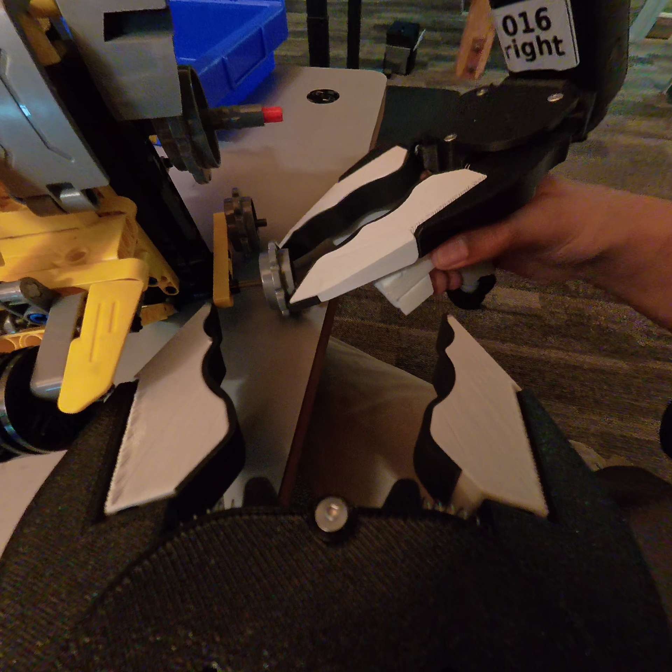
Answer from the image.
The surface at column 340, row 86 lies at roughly 0.315 metres from the camera.
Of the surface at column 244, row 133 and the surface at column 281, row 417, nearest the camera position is the surface at column 281, row 417.
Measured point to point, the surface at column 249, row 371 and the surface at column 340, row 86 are 0.344 metres apart.
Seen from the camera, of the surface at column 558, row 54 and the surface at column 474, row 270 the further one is the surface at column 474, row 270.
